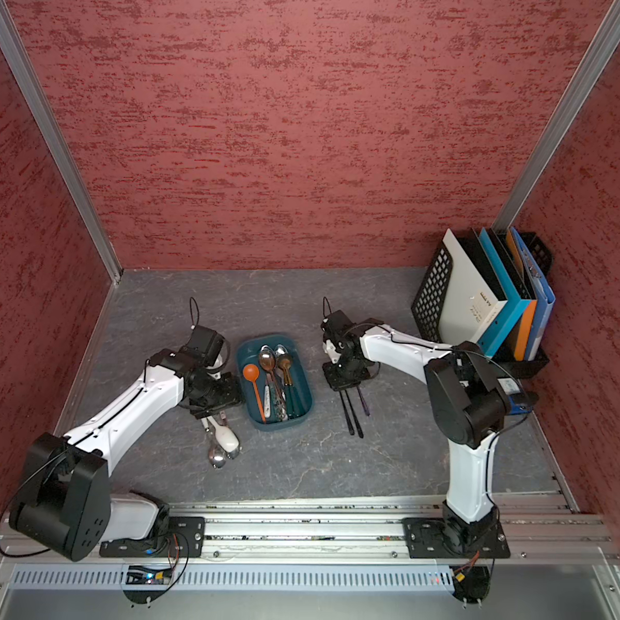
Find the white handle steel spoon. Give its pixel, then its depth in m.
(267, 359), 0.990 m
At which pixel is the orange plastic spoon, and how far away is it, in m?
(251, 373), 0.981 m
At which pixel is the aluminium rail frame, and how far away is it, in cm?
(384, 556), 74.9 cm
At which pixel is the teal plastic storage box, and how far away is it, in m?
(248, 349), 0.965 m
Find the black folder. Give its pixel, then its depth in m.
(471, 241), 0.889 m
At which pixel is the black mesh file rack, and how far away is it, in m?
(425, 306), 1.043 m
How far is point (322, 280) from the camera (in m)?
1.22
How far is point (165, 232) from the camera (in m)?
1.15
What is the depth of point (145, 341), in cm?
106.1
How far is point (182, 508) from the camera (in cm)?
81.5
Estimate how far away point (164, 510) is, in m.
0.67
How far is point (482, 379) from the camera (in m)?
0.55
